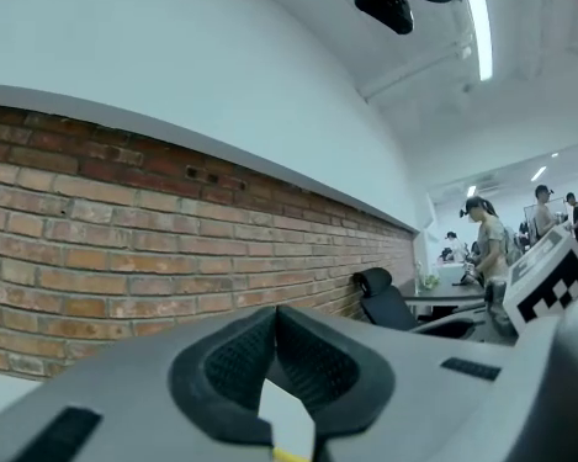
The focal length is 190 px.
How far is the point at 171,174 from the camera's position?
47.4 centimetres

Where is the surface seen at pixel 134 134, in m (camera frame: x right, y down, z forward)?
(-0.446, -0.276, 0.395)

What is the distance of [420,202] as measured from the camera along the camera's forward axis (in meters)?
2.630

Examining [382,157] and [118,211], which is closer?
[118,211]

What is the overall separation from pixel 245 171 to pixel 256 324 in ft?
2.140

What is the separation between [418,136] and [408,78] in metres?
1.659

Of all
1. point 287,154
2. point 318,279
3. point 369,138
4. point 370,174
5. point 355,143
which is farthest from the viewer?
point 369,138

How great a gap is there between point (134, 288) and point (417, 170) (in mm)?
3599

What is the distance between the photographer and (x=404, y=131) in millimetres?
2653

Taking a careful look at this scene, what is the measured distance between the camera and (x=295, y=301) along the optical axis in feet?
2.464

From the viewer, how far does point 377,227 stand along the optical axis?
1550 mm

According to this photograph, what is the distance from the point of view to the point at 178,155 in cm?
49.0

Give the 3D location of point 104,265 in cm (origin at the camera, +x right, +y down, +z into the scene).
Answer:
(-44.2, 9.4, 32.6)

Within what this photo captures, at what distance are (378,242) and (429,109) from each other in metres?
2.411

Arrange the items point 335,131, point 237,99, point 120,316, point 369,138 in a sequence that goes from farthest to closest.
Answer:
1. point 369,138
2. point 335,131
3. point 237,99
4. point 120,316

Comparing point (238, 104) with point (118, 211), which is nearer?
point (118, 211)

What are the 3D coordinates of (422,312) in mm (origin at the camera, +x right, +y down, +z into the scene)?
(1952, 1209, 2352)

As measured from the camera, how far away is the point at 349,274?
1.090 meters

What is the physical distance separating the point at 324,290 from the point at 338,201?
536mm

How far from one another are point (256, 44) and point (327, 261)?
1128mm

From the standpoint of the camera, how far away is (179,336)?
0.226ft

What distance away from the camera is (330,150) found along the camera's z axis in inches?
35.05

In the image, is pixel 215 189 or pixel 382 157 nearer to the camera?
pixel 215 189
